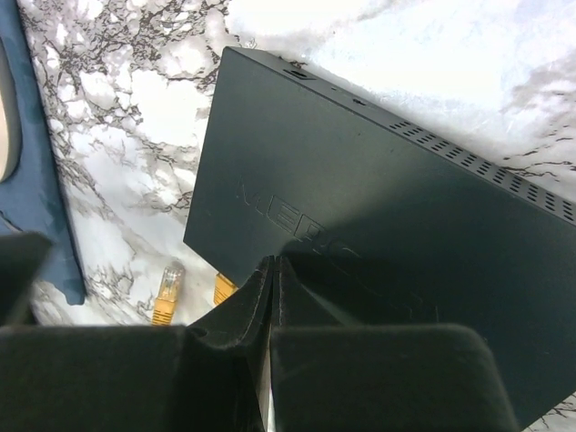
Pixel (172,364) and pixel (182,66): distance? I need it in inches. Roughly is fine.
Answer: 7 in.
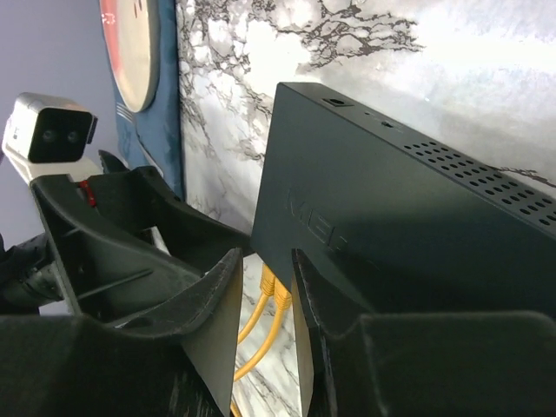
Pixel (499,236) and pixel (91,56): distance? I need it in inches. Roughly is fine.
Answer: 25 in.
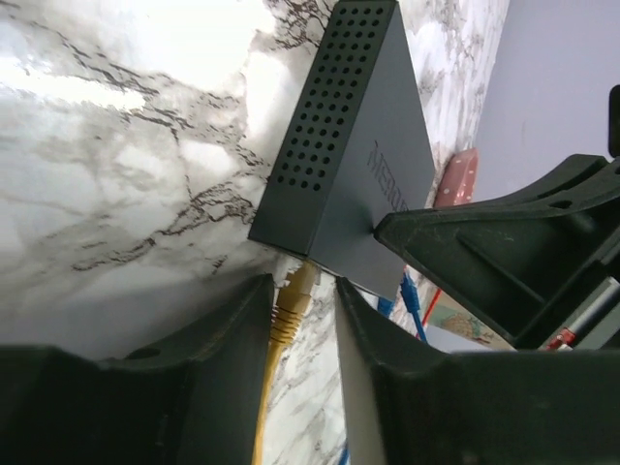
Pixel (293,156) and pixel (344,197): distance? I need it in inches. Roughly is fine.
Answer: 1 in.
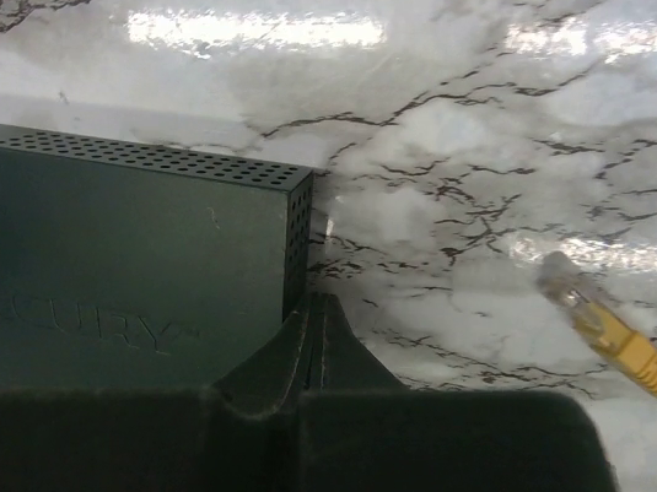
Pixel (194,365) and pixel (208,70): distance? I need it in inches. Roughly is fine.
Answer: 3 in.
